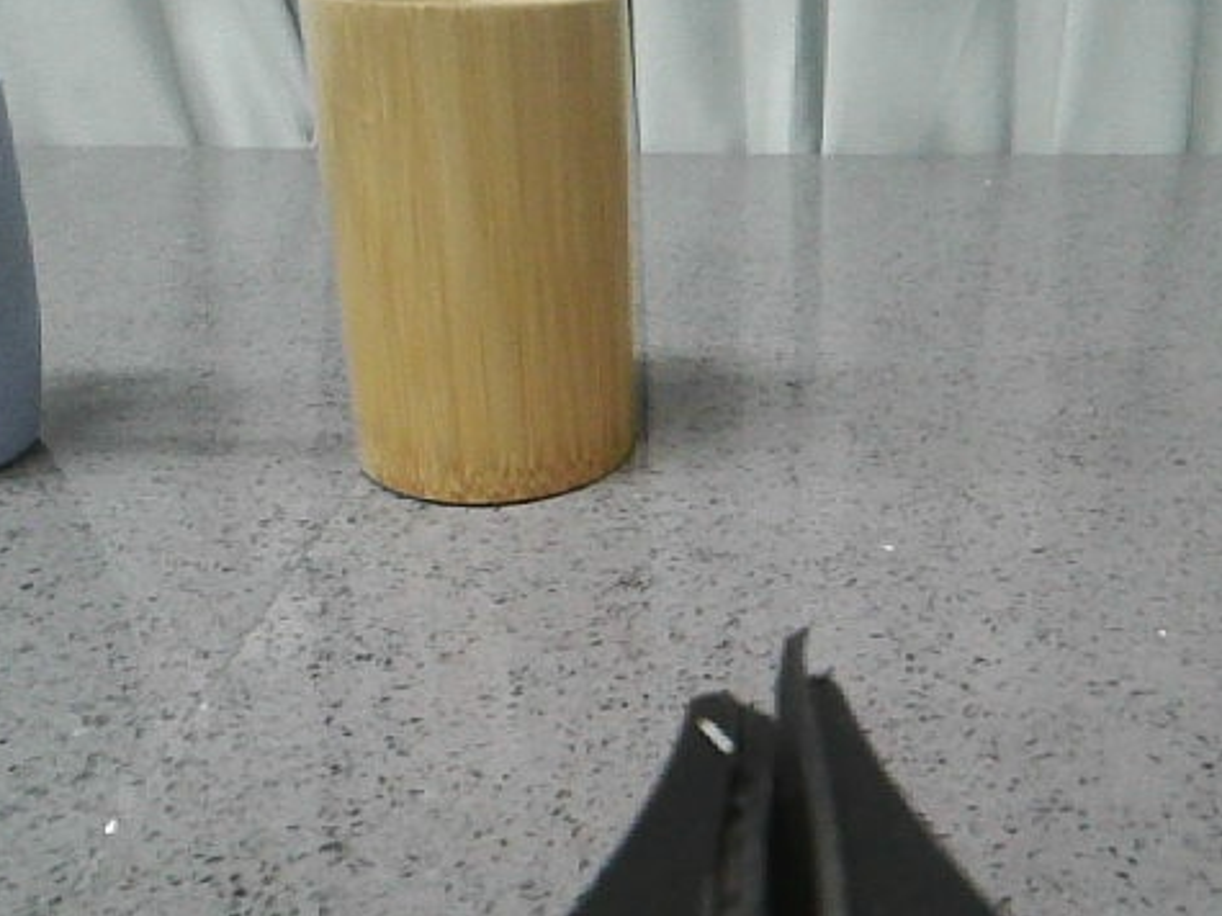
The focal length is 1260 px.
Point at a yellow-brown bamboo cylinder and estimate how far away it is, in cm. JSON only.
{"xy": [472, 93], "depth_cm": 30.1}
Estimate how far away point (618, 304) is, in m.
0.351
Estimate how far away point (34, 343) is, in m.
0.372
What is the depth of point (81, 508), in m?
0.347
